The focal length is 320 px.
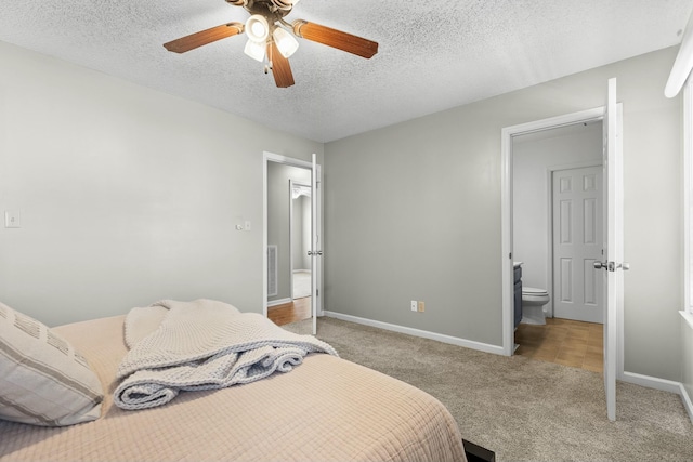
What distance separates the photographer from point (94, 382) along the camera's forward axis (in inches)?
38.8

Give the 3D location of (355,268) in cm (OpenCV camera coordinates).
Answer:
(12, 49, 417)

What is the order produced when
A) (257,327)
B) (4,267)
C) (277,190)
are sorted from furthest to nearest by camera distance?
(277,190) > (4,267) > (257,327)

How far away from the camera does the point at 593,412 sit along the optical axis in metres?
1.99

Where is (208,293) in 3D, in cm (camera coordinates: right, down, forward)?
(-140, 64, 324)

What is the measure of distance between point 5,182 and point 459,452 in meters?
3.07

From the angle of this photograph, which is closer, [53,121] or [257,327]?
[257,327]

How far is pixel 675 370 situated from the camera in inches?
87.8

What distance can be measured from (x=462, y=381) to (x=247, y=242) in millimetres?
2516

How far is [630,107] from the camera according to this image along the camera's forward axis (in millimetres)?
2381

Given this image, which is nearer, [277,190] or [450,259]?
[450,259]

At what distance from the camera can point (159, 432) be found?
0.82 metres

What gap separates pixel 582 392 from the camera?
7.36ft

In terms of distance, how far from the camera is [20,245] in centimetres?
221

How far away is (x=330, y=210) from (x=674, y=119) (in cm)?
339

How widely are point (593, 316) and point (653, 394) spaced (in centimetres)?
211

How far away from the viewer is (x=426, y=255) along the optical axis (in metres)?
3.52

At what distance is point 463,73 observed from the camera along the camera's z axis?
103 inches

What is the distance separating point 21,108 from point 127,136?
639mm

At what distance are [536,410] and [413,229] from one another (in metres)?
2.02

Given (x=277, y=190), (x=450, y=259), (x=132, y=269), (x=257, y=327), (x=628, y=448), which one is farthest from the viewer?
(x=277, y=190)

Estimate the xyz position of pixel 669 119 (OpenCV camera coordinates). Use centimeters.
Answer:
(227, -78, 225)

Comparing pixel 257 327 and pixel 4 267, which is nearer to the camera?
pixel 257 327
